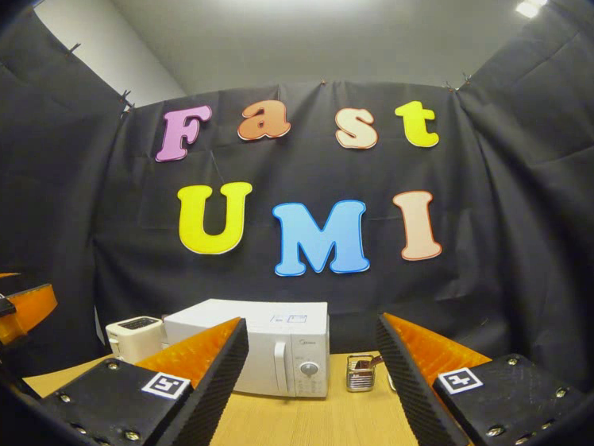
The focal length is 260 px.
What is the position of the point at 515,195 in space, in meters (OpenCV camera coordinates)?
(0.821, -0.110, 0.693)

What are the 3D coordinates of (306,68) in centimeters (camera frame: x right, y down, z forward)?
(8.2, -183.5, 222.6)

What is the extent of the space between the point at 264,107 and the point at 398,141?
0.631 meters

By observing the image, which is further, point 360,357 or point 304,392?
point 360,357

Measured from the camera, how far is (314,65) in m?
2.177

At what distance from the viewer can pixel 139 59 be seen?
1.650 meters

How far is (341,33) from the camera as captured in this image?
5.565ft

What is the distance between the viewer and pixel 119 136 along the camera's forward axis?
107.2cm

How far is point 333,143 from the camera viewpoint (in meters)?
0.995

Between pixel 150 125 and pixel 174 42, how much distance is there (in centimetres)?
158.5

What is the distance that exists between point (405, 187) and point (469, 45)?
7.362ft

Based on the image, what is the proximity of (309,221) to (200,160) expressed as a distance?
1.838 ft

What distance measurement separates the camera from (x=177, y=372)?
0.083 meters

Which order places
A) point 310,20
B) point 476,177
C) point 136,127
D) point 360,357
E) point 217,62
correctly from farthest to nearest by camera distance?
point 217,62 > point 310,20 > point 136,127 > point 476,177 > point 360,357

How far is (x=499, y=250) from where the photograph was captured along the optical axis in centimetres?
75.9

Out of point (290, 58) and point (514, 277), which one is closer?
point (514, 277)

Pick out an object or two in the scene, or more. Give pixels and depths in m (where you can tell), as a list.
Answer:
- white toaster [136, 337]
- table [339, 423]
- metal holder [360, 373]: 0.515 m
- microwave oven [268, 355]: 0.509 m

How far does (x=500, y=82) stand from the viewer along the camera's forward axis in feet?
2.128
